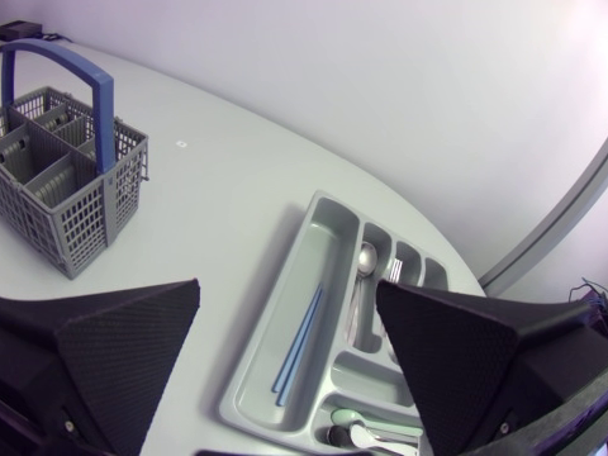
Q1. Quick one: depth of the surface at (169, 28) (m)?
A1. Roughly 0.572 meters.

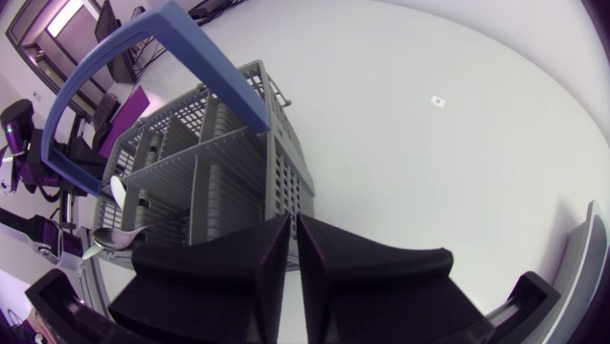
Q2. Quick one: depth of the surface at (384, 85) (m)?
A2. Roughly 0.265 meters.

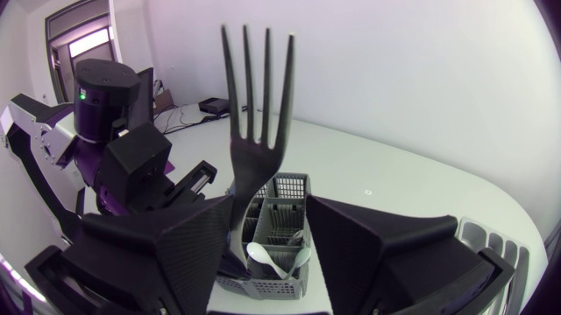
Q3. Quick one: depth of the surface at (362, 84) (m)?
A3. Roughly 0.620 meters.

